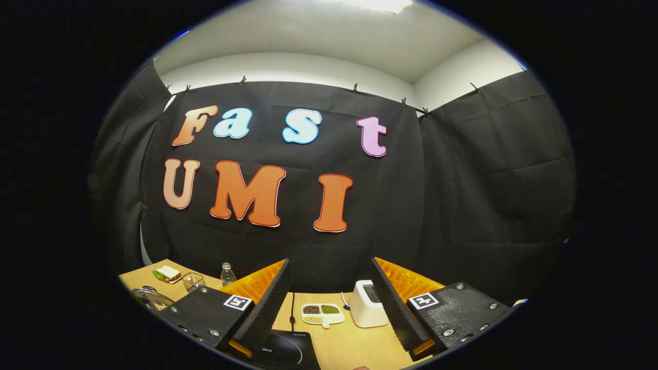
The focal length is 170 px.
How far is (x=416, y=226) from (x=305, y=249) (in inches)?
24.03

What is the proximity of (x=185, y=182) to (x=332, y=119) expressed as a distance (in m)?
0.845

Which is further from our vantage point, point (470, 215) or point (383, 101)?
point (383, 101)

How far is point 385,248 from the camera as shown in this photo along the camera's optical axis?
2.616 ft

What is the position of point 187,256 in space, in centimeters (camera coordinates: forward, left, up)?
(61.2, 72.4, -33.1)

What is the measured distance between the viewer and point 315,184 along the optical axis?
2.444 ft

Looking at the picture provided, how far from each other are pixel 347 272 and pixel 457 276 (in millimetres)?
583

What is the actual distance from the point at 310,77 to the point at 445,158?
115.8 centimetres

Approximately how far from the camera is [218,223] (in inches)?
26.08

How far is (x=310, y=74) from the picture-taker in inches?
38.78

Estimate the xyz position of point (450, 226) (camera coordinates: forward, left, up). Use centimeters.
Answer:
(69.4, -64.3, -14.7)

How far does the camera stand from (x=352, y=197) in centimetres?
77.3

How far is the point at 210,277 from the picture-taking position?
2.090 feet

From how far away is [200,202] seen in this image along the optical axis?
2.126 ft

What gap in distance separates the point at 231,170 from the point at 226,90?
63.4 cm

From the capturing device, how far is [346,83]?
104.0 cm

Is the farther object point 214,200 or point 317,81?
point 317,81

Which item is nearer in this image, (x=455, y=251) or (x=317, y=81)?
(x=455, y=251)

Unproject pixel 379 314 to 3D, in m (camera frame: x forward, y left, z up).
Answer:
(0.384, -0.163, -0.390)

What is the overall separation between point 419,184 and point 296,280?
2.870ft

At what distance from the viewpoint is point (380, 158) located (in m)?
0.812
